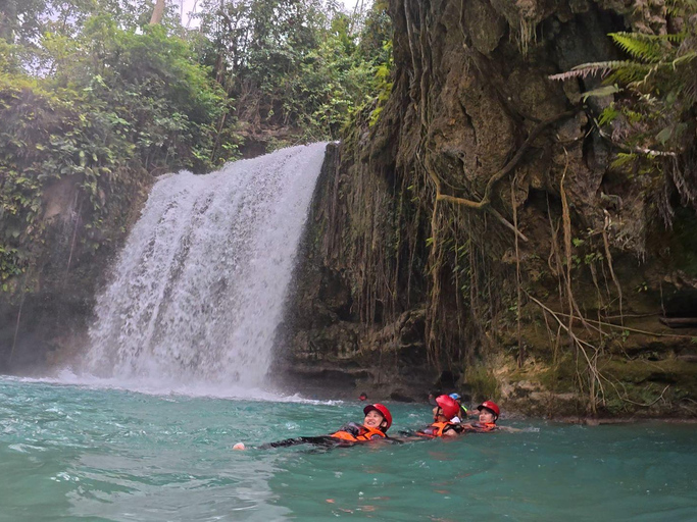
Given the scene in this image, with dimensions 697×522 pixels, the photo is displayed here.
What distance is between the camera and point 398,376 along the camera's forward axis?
39.0 ft

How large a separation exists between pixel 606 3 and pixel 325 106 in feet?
46.6

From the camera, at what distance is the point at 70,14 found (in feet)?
82.5

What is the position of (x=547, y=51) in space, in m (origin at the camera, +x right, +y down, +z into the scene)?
(2.30, -2.43, 7.12)

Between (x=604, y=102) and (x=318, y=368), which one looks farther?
(x=318, y=368)

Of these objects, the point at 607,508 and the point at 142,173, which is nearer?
the point at 607,508

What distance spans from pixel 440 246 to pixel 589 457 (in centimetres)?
458

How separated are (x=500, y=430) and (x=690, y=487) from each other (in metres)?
2.75

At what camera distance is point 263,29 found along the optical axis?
74.4 ft

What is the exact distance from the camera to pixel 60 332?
1597 centimetres

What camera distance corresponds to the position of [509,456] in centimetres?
530

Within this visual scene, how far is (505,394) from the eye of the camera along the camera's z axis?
8187 millimetres

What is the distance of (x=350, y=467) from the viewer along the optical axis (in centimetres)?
470

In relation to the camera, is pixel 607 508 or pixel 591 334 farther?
pixel 591 334

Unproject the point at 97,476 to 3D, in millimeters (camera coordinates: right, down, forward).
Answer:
(-1642, 1412, 3990)

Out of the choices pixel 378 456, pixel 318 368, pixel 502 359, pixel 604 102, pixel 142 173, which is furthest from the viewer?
pixel 142 173

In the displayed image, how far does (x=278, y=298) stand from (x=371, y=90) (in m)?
6.65

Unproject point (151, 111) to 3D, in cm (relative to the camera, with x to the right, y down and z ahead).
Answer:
(-601, -456, 1862)

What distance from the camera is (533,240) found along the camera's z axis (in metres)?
8.21

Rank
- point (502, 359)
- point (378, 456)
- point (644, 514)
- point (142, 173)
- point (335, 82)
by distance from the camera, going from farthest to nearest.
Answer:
point (335, 82), point (142, 173), point (502, 359), point (378, 456), point (644, 514)

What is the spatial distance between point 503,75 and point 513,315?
10.6ft

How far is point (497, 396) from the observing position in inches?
329

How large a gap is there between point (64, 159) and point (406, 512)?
1528cm
